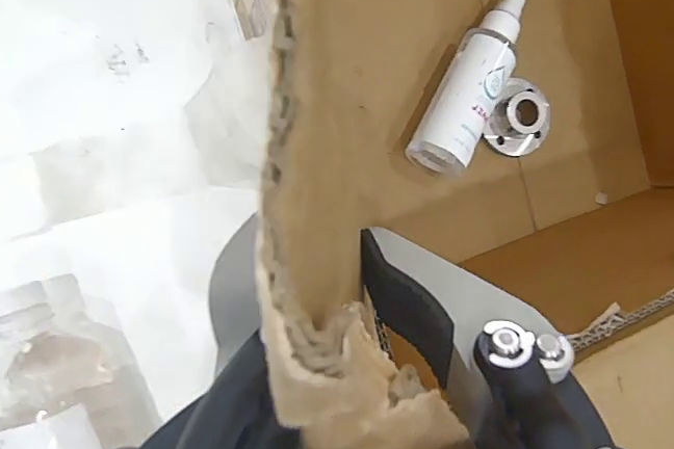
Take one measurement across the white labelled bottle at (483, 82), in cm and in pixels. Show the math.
Real span ≈ 3.8 cm
Edges: (450, 65), (502, 92)
Span in the image = √((502 − 450)² + (92 − 65)²) = 59 px
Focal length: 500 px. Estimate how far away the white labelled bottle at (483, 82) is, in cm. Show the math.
Depth = focal length × real span / span in the image = 500 × 3.8 / 59 = 32.2 cm
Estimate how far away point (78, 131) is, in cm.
29.4
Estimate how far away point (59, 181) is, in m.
0.293
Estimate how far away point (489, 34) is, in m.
0.321
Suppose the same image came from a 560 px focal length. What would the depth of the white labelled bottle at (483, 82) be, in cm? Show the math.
Depth = focal length × real span / span in the image = 560 × 3.8 / 59 = 36.1 cm
